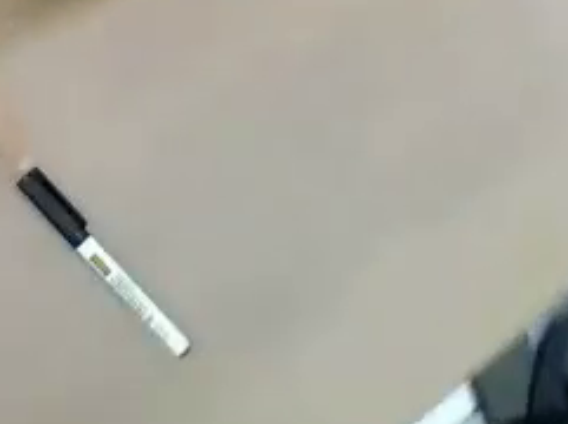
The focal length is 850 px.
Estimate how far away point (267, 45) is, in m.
0.502
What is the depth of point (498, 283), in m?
0.534
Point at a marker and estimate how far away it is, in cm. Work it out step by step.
Position in the image: (41, 189)
Endpoints: (24, 173), (184, 351)
Apparent size = √((184 − 24)² + (351 − 173)²) = 239 px
Real size ≈ 13.8 cm
Depth = focal length × real size ÷ apparent size = 850 × 13.8 ÷ 239 = 49.1 cm
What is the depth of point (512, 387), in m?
0.685
